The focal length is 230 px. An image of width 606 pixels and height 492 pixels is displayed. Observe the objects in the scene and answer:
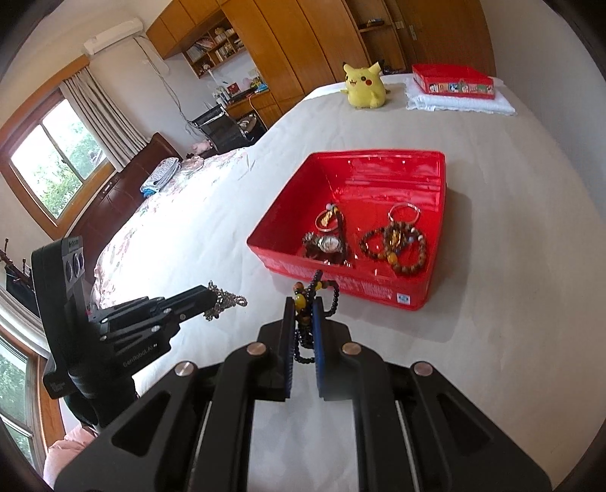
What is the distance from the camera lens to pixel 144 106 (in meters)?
1.890

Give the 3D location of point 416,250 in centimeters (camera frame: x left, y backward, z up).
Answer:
(-15.0, -28.5, -0.3)

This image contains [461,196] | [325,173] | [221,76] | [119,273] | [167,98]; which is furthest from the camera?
[221,76]

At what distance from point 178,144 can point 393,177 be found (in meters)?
2.901

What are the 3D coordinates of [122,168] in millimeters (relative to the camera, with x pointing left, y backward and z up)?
(1919, -1799, 849)

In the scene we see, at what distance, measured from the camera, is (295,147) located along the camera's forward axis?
2.034 ft

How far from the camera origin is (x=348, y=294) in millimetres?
290

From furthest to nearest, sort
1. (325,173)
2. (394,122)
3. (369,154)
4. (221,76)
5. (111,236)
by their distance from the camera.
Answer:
1. (221,76)
2. (111,236)
3. (394,122)
4. (325,173)
5. (369,154)

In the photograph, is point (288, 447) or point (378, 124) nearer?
point (288, 447)

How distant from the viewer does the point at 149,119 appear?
200.0cm

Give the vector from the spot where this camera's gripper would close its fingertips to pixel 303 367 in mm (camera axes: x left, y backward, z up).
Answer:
(1, -122, -106)

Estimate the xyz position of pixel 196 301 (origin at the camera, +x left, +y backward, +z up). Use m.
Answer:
(0.091, -0.179, -0.045)

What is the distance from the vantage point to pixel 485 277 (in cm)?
22.0

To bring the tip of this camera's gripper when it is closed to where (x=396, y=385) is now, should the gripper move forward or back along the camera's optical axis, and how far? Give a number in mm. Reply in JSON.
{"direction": "back", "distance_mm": 68}

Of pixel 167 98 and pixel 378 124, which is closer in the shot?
pixel 378 124

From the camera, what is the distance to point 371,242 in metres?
0.326

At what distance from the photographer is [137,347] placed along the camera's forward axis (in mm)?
107

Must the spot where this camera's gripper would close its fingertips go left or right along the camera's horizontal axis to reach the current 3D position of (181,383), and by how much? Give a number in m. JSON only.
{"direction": "left", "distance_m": 0.038}

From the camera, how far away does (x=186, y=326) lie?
365 millimetres

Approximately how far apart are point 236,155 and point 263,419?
1.884 metres

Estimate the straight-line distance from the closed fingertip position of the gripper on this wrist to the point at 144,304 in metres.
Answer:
0.156

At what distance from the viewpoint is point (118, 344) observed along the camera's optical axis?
0.107 m

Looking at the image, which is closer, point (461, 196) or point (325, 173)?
point (461, 196)

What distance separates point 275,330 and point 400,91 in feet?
2.978

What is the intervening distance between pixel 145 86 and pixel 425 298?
3314 millimetres

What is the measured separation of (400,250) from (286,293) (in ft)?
0.562

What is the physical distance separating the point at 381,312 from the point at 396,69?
240.1 cm
